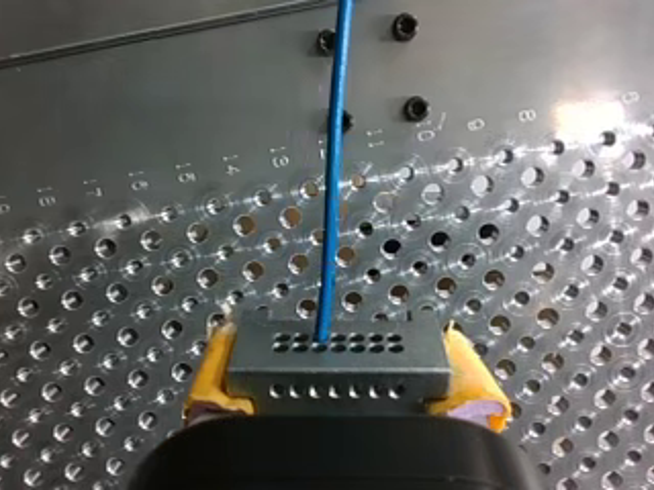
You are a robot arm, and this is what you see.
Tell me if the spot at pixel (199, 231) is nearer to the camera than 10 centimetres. No
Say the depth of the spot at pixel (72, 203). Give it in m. 0.260
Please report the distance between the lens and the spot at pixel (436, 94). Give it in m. 0.246
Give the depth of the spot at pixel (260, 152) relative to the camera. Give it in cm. 25.3
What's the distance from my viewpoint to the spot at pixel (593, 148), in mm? 247
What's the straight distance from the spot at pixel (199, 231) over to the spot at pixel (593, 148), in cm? 16.5
